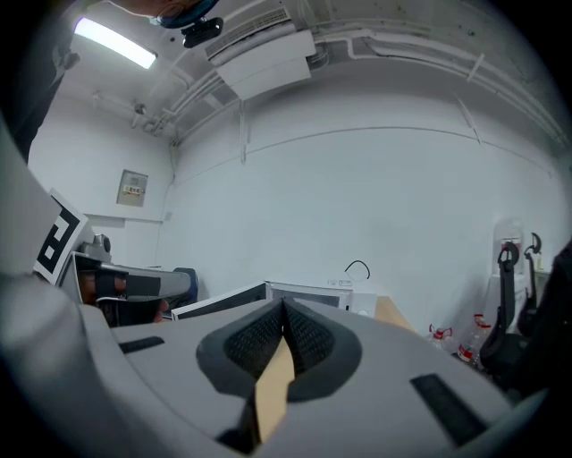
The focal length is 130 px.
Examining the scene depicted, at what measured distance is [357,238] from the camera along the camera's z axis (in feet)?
2.876

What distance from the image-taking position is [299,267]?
3.308ft

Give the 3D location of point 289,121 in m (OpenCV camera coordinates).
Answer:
(0.029, -1.092, 1.147)

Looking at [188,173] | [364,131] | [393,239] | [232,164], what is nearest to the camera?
[393,239]

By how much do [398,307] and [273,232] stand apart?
44.09 inches

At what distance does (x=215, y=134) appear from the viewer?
153.1cm

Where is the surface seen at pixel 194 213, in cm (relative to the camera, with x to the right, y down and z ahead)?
(-117.8, -20.7, 153.1)

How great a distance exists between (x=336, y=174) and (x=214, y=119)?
1.979 metres

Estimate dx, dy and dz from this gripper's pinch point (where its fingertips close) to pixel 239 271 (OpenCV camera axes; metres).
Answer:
(-0.431, 0.346, 1.104)

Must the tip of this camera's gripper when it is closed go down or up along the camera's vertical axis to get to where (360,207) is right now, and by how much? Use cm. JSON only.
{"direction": "up", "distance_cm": 21.3}

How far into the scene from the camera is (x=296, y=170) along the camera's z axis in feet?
3.542

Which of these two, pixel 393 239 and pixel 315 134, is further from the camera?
pixel 315 134

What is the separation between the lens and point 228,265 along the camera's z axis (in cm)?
126.6

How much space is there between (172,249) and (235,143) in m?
1.764

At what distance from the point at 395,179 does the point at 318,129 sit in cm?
77.5

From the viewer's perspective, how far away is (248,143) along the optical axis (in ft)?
4.282

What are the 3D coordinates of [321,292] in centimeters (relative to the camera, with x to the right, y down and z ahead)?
(12.2, 22.1, 43.6)

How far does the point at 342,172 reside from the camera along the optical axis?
3.097ft

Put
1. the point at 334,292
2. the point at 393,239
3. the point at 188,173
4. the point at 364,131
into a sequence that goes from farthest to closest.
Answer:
the point at 188,173
the point at 364,131
the point at 393,239
the point at 334,292

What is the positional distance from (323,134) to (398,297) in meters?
1.417

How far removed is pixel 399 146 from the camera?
0.783 m

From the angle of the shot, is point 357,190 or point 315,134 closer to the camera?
point 357,190

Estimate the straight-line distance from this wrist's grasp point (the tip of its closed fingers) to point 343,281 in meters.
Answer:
0.465

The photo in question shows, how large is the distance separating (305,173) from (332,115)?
658mm

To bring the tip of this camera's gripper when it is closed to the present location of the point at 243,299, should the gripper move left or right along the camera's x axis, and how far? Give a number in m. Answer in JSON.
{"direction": "left", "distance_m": 0.133}

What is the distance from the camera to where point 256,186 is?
1206 mm
